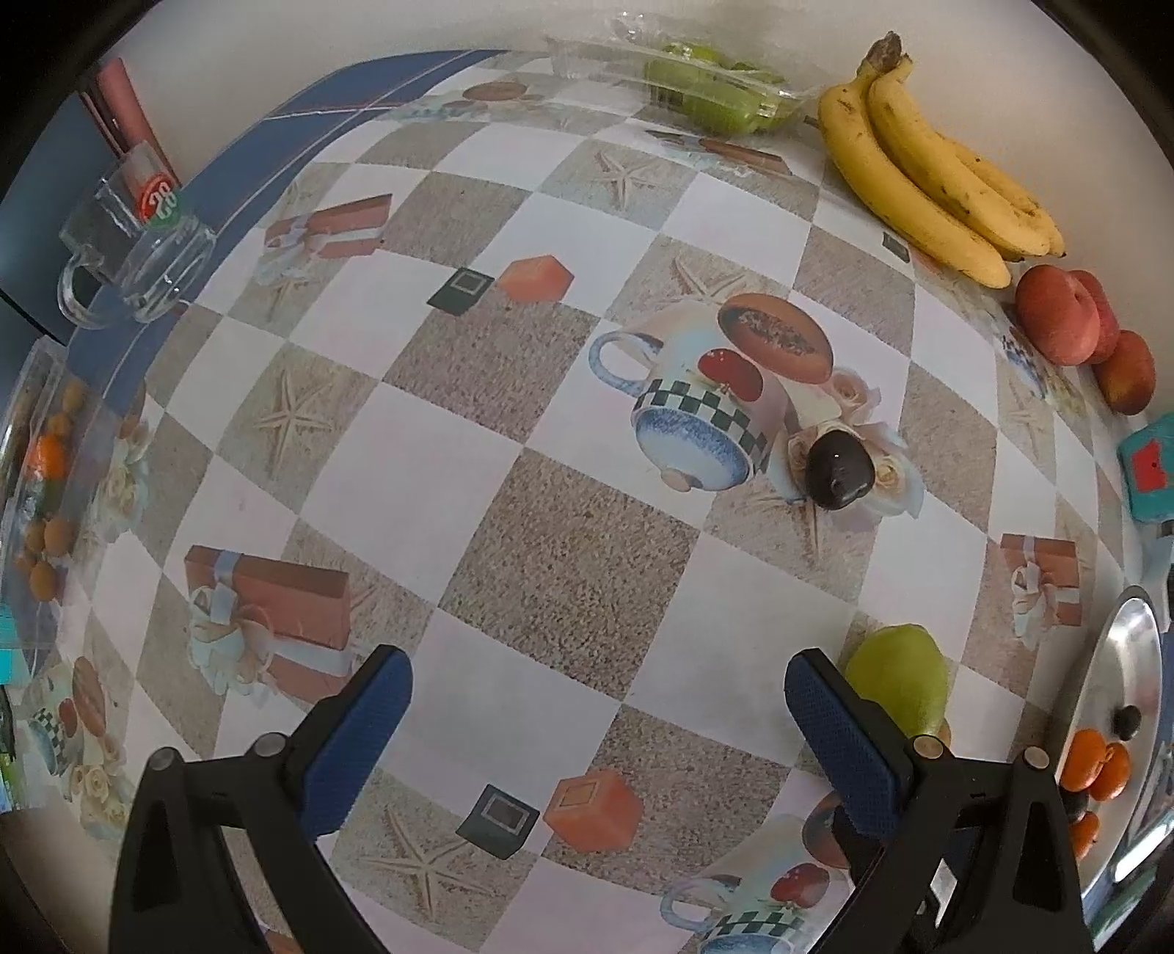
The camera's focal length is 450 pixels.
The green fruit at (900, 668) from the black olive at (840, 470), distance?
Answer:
67 mm
